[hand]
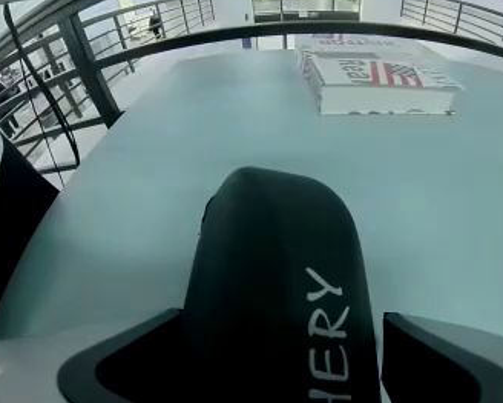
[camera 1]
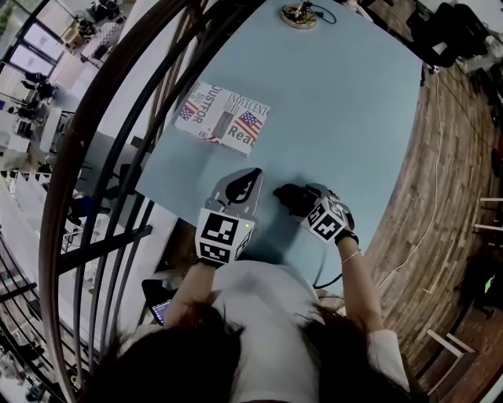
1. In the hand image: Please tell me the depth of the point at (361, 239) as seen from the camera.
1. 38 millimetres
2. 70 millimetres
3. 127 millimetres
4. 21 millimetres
3.
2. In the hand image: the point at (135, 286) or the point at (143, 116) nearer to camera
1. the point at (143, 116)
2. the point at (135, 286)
2.
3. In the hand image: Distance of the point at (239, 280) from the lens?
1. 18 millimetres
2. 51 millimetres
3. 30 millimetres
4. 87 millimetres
4.
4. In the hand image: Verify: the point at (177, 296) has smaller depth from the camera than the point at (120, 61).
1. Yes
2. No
1.
